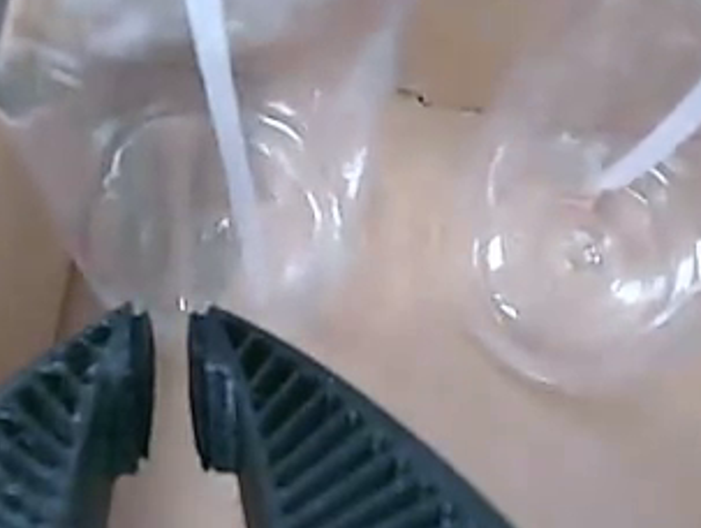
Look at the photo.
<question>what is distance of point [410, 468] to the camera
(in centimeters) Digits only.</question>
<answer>10.3</answer>
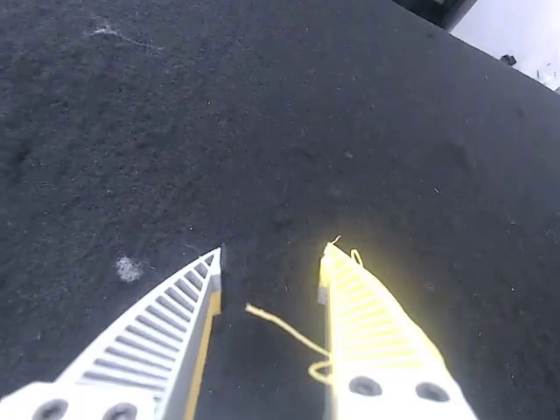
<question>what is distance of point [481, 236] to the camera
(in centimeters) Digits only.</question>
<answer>25.4</answer>
